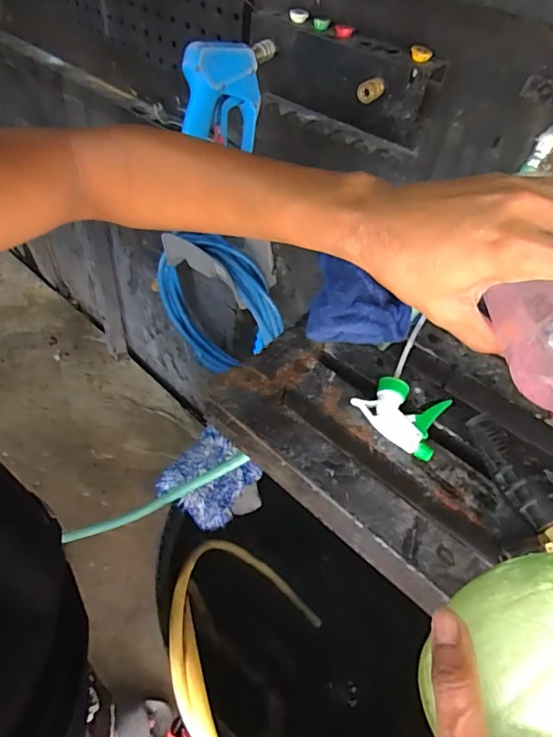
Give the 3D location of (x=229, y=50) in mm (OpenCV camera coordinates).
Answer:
(-63, -421, 592)

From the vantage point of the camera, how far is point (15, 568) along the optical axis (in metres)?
0.388

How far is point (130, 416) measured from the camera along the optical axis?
1810 millimetres

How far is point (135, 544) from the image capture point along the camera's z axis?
1511 mm

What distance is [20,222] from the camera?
12.26 inches

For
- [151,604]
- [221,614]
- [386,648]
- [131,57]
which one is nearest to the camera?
[131,57]

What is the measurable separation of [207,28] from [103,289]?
1.195 metres

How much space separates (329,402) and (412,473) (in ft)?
0.353

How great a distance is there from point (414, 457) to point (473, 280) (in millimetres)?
272

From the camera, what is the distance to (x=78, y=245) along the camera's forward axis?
1.708 meters

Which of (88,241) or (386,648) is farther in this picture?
(88,241)

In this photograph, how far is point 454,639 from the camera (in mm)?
241

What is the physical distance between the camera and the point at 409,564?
432 millimetres

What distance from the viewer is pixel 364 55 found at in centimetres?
58.6

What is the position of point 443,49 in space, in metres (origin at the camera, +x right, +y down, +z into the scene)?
(0.216, -0.414, 0.595)

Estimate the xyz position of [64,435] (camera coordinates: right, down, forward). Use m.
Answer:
(-0.783, 0.243, 1.730)

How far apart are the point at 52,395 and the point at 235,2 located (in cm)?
154.6

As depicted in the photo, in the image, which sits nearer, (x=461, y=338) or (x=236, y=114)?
(x=461, y=338)

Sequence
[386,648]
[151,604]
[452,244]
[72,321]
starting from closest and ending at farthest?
[452,244], [386,648], [151,604], [72,321]

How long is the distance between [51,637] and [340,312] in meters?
0.443

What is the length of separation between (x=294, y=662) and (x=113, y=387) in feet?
3.757

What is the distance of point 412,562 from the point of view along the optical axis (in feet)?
1.422

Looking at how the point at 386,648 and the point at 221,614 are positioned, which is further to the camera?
the point at 221,614
